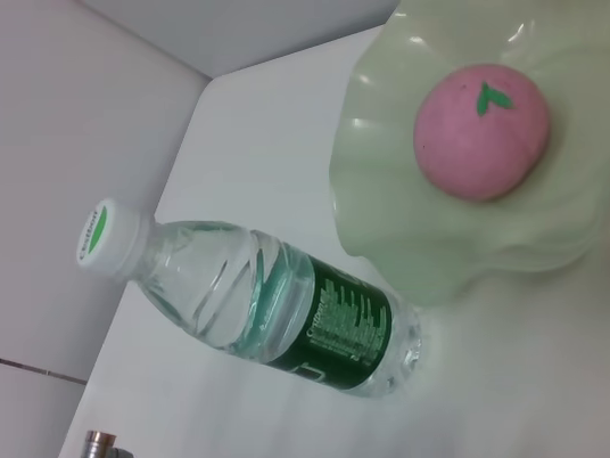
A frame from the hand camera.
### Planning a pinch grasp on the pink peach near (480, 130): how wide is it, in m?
0.061 meters

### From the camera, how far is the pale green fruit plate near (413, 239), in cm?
35.8 centimeters

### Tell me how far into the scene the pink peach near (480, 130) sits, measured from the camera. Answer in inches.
12.7 inches

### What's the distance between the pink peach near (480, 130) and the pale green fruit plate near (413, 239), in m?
0.066 meters

